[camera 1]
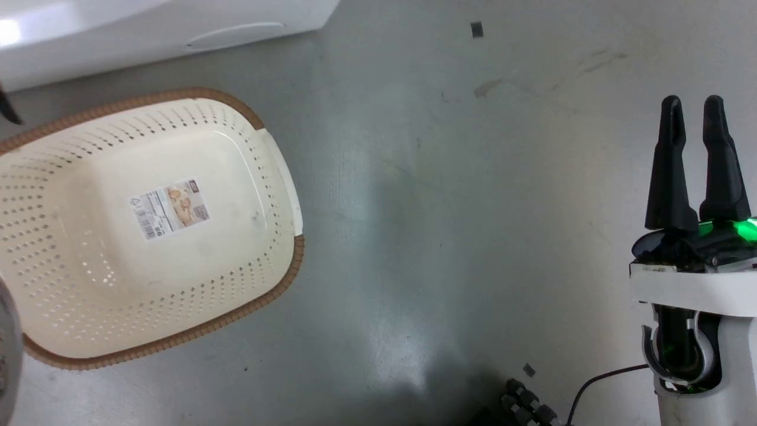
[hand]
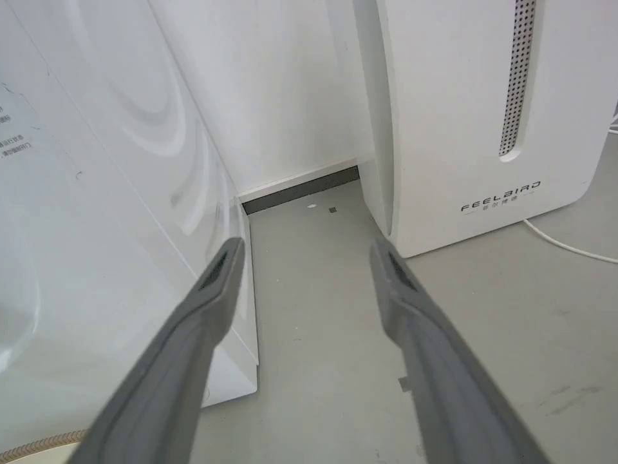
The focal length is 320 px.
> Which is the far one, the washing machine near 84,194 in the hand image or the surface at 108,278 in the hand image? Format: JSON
{"value": "surface at 108,278 in the hand image"}
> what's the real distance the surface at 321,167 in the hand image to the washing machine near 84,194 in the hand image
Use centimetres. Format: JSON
{"value_cm": 65.6}
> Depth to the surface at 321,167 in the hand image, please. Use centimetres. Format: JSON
{"value_cm": 84.3}
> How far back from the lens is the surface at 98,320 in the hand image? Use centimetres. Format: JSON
{"value_cm": 32.2}
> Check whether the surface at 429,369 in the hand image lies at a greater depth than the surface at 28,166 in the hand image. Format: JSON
{"value": false}
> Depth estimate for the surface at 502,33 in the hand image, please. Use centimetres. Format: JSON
{"value_cm": 36.5}
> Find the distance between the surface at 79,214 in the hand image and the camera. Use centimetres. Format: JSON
{"value_cm": 24.7}
